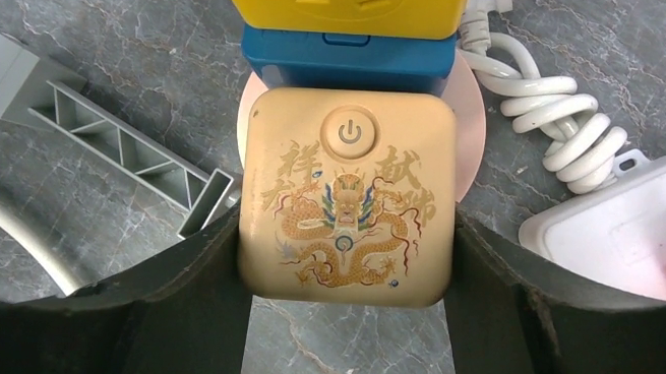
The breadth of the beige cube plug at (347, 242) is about 2 inches.
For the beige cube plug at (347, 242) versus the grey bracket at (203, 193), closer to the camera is the beige cube plug.
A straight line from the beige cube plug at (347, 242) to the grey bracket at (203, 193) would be 3 inches long.
